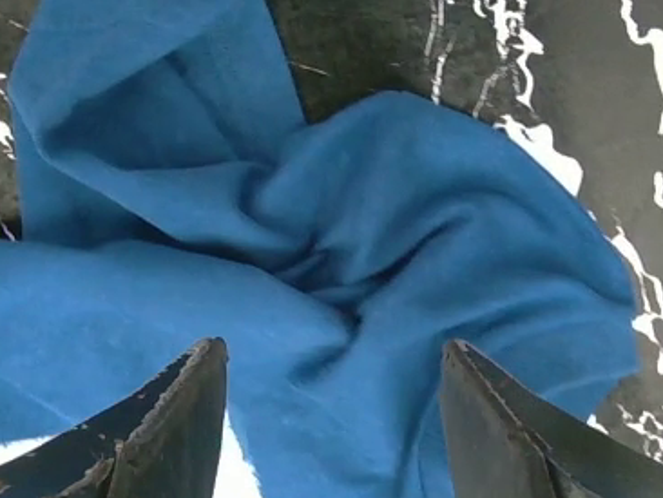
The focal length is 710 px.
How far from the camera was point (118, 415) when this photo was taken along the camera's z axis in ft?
0.331

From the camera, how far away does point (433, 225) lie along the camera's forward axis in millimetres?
239

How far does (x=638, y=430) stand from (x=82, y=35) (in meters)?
0.258

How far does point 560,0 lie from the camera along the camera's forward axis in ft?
0.816

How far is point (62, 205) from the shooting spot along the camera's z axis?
0.240 meters

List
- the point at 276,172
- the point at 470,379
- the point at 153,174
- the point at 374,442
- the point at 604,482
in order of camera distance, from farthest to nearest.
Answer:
1. the point at 374,442
2. the point at 276,172
3. the point at 153,174
4. the point at 470,379
5. the point at 604,482

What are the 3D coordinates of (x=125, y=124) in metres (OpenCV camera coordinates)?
(-0.069, -0.042, 0.238)

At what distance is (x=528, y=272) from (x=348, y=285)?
0.061 m

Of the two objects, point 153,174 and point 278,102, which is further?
point 278,102

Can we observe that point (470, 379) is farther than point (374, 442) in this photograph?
No

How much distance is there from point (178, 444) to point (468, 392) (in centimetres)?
4.7

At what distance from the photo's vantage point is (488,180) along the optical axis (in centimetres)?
24.3

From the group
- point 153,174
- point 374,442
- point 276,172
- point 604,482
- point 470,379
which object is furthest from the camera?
point 374,442

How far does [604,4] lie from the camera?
249 mm

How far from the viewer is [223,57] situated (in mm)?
247

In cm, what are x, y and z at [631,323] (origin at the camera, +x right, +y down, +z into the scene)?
(10.7, 2.6, 25.0)

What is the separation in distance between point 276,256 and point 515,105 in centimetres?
10.2

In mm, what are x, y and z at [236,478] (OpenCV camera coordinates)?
(-38, 92, 283)

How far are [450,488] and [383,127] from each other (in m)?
0.139

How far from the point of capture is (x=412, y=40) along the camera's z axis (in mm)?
251

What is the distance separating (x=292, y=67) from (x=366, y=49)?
0.027 m

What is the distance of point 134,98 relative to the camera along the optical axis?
238mm
